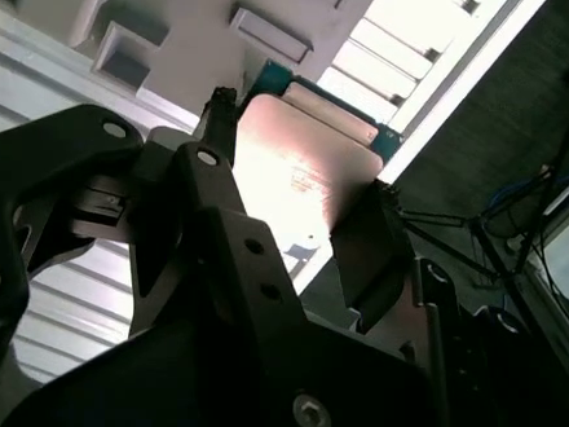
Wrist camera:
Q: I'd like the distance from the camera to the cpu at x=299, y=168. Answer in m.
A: 0.144 metres
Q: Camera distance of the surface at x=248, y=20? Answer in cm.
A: 33.2 centimetres
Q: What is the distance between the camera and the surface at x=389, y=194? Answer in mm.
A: 147 millimetres
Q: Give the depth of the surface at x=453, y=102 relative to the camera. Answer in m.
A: 0.387 metres
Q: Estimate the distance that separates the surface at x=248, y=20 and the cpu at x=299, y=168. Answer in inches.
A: 8.8 inches
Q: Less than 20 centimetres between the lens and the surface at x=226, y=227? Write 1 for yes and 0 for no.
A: 1
